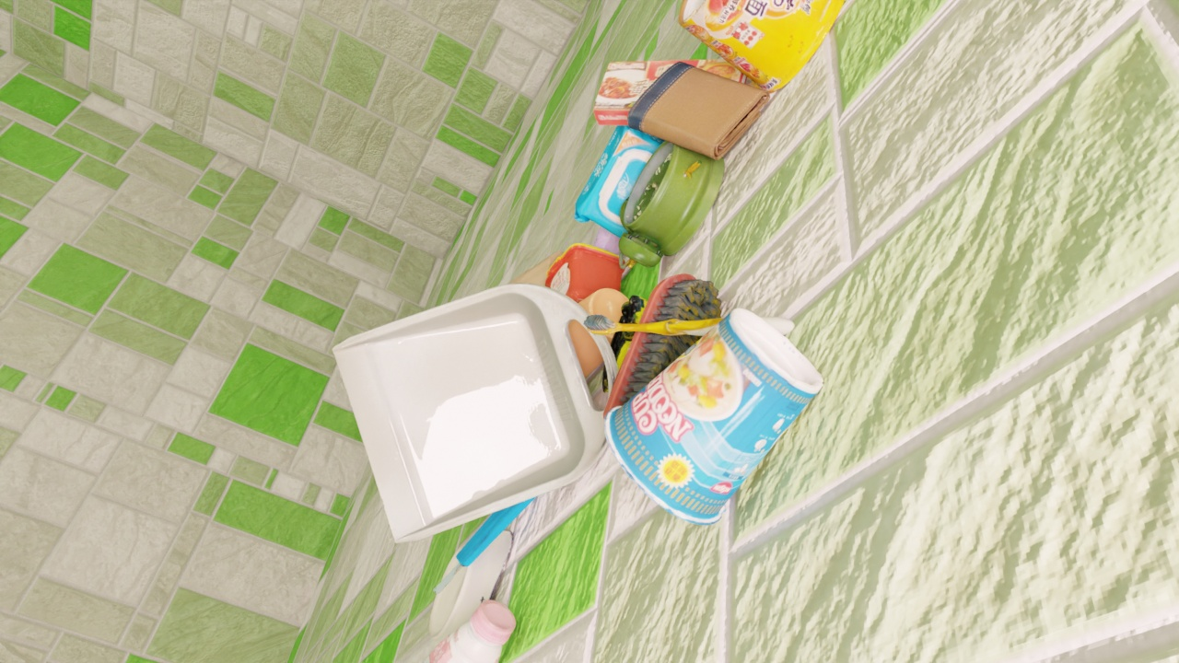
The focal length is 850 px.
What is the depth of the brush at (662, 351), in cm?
68.7
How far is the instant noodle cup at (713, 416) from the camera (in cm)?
52.4
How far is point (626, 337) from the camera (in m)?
0.81
